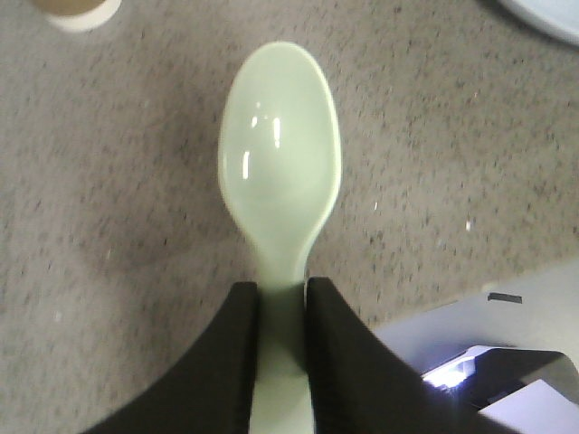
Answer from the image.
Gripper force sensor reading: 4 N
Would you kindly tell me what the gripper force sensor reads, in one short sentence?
The gripper force sensor reads 4 N.

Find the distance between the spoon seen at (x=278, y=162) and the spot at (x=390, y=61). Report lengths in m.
0.208 m.

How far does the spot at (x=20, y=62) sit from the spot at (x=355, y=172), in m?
0.238 m.

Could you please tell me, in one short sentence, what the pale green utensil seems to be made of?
It seems to be made of plastic.

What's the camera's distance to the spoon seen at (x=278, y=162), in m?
0.121 m.

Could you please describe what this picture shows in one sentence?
A pale green spoon is held between dark gripper fingers above a brownish-grey surface with a pattern of light spots, with parts of a few other pale objects at the edges.

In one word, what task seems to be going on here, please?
Grasping

